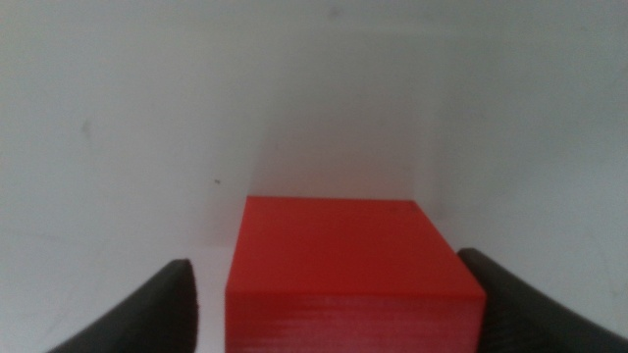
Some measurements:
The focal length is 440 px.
Prompt: What depth does the camera see the red cube near (351, 282) at, in centimetres? A rough figure will do. Return JSON.
Response: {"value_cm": 10}

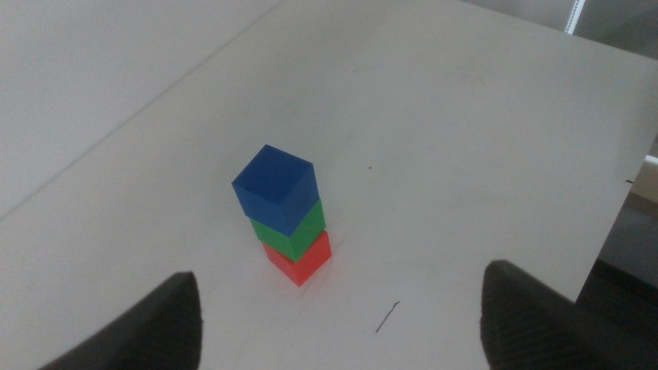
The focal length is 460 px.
Prompt: What depth does the camera see the green cube near (293, 245) at, in centimetres? A rough figure will do. Return JSON.
Response: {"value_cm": 42}

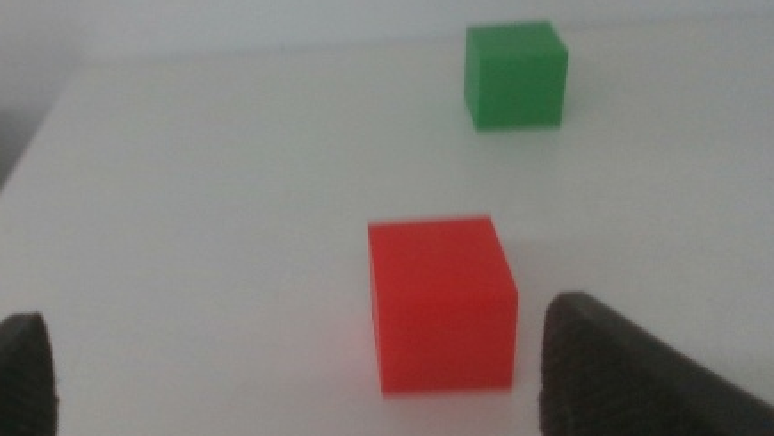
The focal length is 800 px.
Prompt: What depth does the camera see the red cube near (443, 289) at, in centimetres? A rough figure will do. Return JSON.
Response: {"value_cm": 31}

